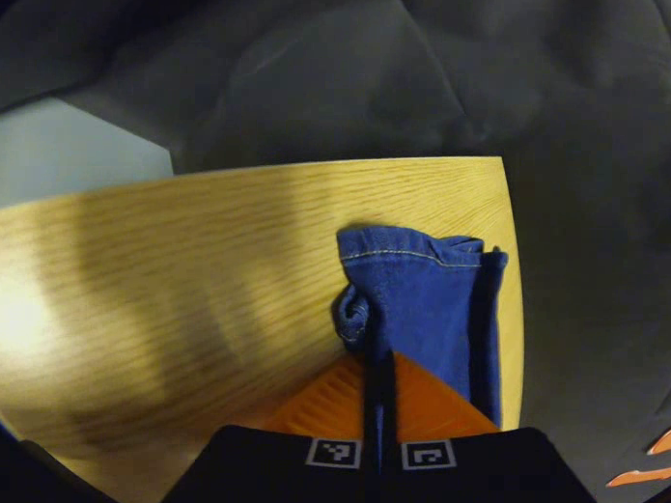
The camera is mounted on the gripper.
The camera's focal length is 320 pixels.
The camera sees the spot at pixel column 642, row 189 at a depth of 229 millimetres.
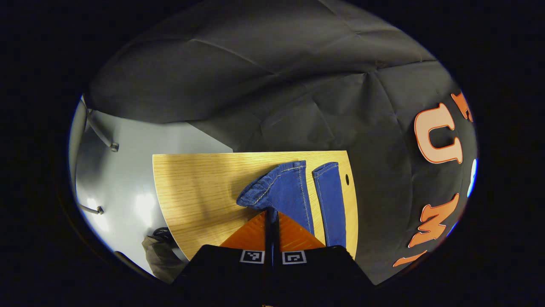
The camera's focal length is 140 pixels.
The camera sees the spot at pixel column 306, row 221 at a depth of 214 millimetres.
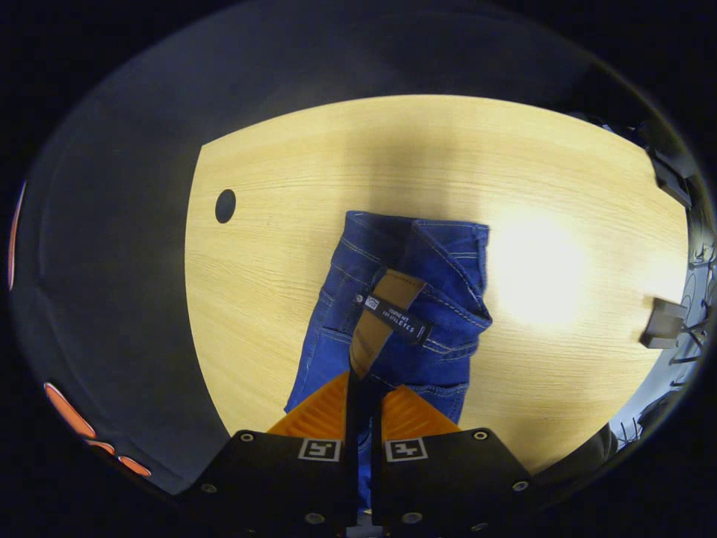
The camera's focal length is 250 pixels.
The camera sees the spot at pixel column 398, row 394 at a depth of 99 millimetres.
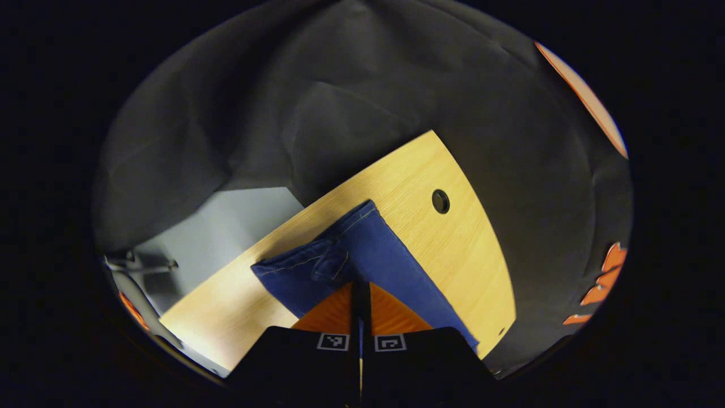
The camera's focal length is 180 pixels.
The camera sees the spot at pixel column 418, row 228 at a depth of 320 millimetres.
